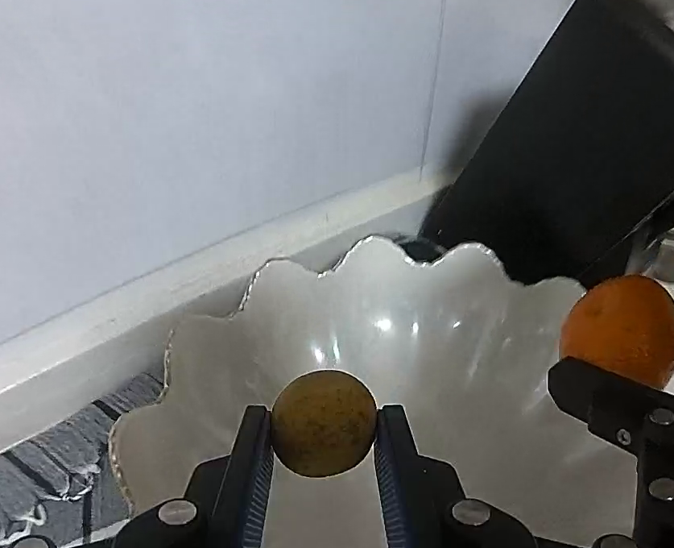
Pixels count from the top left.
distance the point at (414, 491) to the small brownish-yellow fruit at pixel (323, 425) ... 0.028 m.
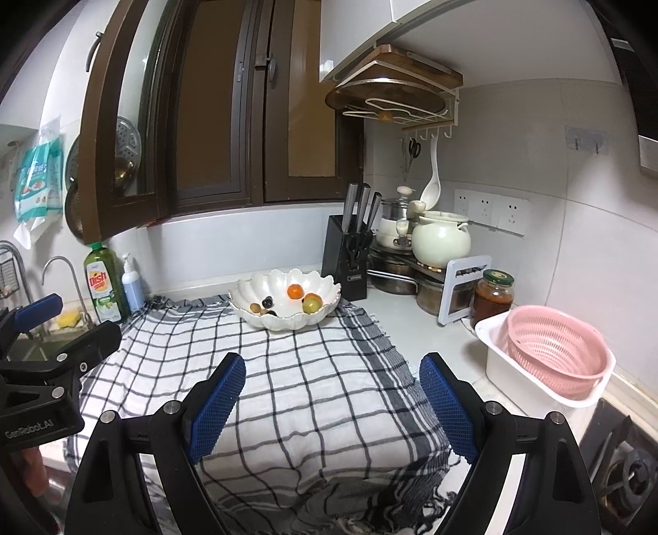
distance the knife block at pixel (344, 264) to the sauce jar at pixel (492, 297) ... 0.390 m.
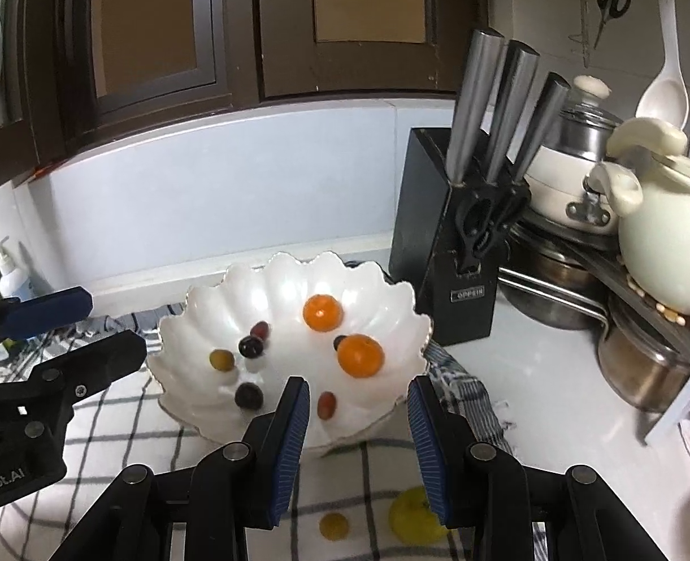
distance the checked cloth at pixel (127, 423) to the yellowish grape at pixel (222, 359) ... 0.137 m.
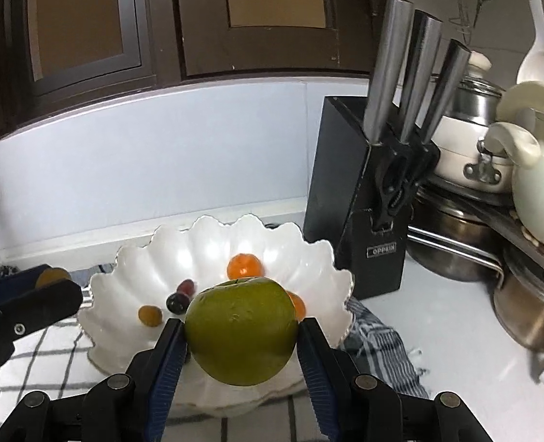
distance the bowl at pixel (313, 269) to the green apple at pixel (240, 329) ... 0.248 m.
